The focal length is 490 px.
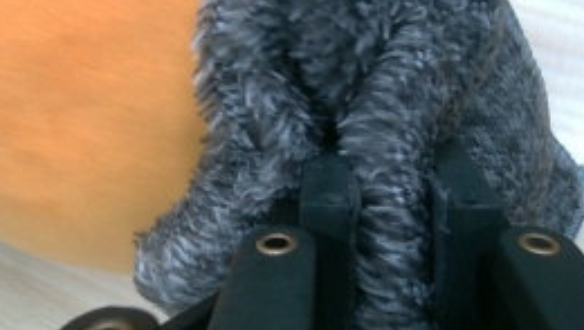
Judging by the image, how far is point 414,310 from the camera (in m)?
0.076

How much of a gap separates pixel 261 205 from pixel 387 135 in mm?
26

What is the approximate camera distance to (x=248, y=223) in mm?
91

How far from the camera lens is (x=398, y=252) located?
0.076 meters

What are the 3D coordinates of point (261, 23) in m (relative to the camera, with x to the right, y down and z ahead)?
(-0.005, -0.024, 0.083)

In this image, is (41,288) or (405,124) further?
(41,288)

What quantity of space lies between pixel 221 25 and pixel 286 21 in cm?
1.1

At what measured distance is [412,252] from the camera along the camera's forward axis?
76 millimetres

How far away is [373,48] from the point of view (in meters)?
0.083

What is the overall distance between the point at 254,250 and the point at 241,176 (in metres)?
0.023

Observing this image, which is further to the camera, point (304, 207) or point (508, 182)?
point (508, 182)

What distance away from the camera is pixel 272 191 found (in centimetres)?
8.8

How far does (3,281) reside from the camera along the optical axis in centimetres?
18.5

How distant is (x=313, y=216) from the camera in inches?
2.88

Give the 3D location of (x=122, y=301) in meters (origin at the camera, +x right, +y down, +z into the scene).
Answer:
(-0.057, 0.046, 0.175)

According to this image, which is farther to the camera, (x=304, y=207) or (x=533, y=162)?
(x=533, y=162)

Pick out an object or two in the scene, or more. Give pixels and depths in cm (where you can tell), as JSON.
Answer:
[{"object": "orange plush toy", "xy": [16, 43]}, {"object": "grey fuzzy cloth", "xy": [367, 43], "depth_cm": 8.2}]
